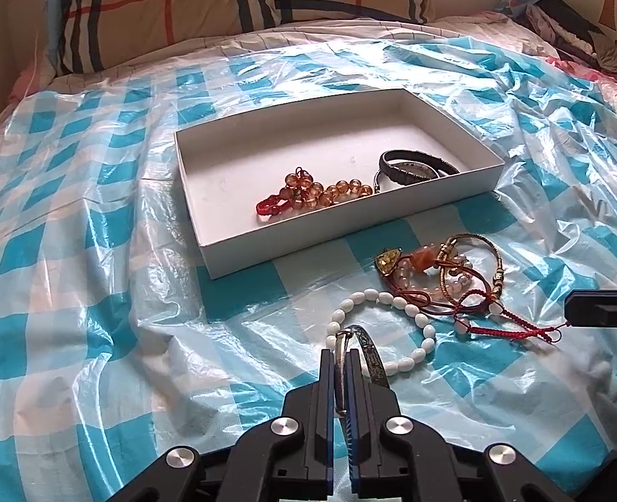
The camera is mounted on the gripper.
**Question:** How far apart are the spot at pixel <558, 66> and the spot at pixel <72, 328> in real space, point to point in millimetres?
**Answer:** about 1233 mm

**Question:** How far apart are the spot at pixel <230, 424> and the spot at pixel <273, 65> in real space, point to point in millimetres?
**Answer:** about 652 mm

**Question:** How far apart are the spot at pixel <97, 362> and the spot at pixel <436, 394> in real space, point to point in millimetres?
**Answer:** about 217 mm

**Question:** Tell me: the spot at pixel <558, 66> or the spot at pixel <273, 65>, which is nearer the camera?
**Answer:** the spot at pixel <273, 65>

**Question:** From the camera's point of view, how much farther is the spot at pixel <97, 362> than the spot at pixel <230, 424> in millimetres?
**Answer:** about 50 mm

